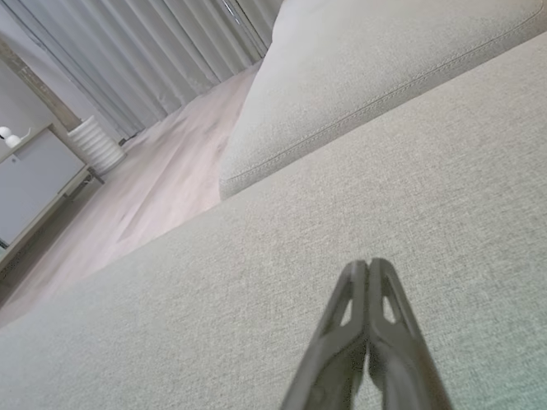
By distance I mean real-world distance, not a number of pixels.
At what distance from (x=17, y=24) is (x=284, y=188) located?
4.061 m

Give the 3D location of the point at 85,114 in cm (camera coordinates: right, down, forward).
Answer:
(-148.9, -72.5, 374.7)

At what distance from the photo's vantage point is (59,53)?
3816 mm

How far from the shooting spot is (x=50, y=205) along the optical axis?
105.81 inches

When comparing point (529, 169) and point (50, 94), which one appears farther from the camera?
point (50, 94)

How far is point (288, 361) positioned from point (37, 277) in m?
2.325

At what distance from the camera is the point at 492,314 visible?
0.147 meters

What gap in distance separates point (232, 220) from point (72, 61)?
3994mm

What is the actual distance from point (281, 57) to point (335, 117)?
1.447 feet

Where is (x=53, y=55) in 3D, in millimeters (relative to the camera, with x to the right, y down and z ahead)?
(-1752, -1208, 3833)

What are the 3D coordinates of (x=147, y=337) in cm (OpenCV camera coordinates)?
(-8.4, 9.0, 29.1)

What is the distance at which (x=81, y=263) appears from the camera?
1979mm

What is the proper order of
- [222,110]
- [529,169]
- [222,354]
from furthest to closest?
[222,110]
[222,354]
[529,169]

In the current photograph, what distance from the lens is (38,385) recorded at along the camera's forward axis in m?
0.340

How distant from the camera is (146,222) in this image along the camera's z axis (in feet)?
6.225

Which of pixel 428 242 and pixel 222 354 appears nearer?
pixel 428 242

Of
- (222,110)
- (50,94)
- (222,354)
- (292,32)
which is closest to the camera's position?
(222,354)

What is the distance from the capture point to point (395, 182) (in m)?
0.256

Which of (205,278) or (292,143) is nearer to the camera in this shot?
(205,278)

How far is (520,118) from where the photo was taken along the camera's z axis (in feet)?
0.768

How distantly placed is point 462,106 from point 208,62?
3.649 metres

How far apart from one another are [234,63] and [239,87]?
656 millimetres

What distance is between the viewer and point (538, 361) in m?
0.123
